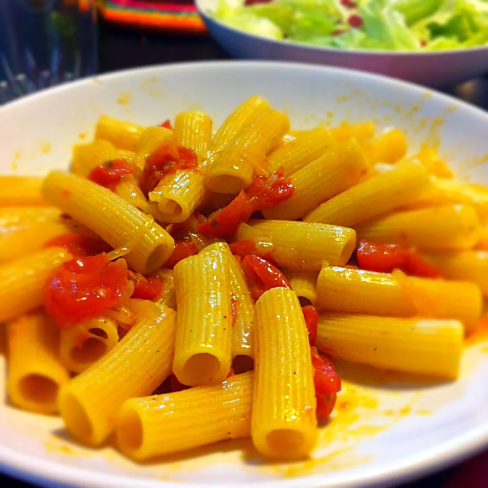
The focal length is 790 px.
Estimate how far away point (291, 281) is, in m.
0.23
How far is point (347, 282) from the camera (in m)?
0.22
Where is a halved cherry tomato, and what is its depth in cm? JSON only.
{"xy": [248, 204], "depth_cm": 23.2}
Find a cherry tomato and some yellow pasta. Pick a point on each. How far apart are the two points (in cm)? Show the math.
Cherry tomato: pixel (84, 289), depth ≈ 20.9 cm
Yellow pasta: pixel (282, 379), depth ≈ 19.7 cm
Gap in the image plane ≈ 5.6 cm
Depth gap = 20.9 - 19.7 = 1.2 cm
Distance = √(gap in the image plane² + depth gap²) = √(5.6² + 1.2²) = 5.7 cm
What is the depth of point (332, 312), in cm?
22.4
